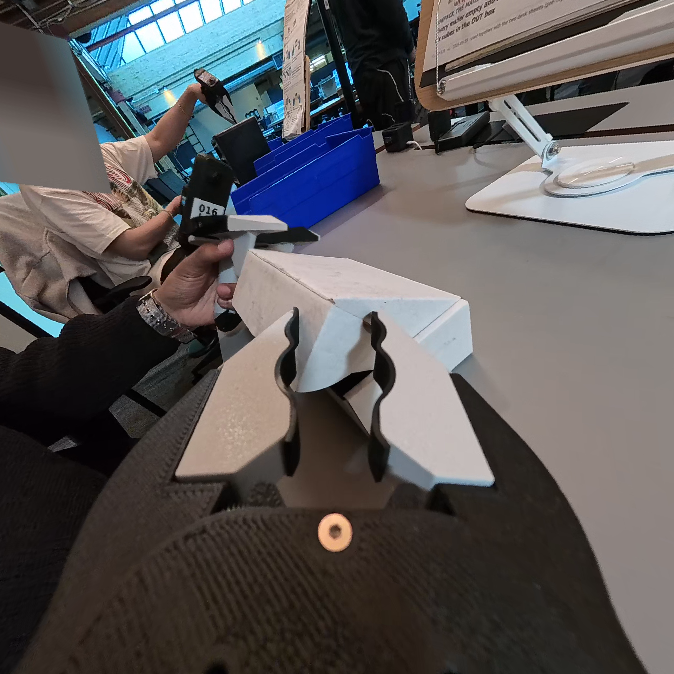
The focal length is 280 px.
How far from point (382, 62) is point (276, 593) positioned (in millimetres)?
2074

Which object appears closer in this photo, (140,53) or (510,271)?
(510,271)

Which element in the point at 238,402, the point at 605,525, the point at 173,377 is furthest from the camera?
the point at 173,377

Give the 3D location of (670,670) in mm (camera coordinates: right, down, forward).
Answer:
(115, 115, 98)

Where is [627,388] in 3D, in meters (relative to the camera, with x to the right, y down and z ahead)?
(0.167, 0.030, 0.162)

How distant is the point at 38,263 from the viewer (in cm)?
99.8

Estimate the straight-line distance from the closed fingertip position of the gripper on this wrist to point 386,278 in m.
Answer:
0.068

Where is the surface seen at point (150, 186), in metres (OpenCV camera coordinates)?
(-1.261, -1.014, 1.911)

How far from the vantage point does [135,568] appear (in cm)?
4.8

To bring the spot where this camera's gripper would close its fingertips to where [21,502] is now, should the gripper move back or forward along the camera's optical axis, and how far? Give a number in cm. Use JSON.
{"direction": "forward", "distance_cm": 5.8}

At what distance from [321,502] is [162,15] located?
290.80 inches

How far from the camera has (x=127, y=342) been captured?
0.335 meters

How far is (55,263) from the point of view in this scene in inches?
39.98

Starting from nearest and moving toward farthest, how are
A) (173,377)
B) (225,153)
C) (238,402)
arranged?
1. (238,402)
2. (225,153)
3. (173,377)

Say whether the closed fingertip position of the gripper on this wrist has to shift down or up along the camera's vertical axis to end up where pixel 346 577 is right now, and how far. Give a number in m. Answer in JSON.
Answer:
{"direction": "down", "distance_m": 0.052}

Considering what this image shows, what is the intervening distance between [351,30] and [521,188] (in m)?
1.733

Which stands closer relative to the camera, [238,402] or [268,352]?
[238,402]

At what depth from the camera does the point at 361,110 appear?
1.689m

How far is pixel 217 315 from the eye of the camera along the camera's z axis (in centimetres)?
34.3

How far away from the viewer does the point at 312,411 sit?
0.241 m

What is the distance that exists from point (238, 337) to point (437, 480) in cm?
35.6

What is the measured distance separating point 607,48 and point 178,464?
0.324 m

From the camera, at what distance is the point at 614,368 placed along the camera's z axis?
17.2cm

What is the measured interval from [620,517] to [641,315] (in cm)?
13.6

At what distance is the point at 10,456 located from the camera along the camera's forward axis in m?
0.234

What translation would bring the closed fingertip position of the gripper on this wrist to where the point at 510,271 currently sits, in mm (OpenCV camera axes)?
(164, -47, 114)

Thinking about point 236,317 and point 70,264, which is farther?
point 70,264
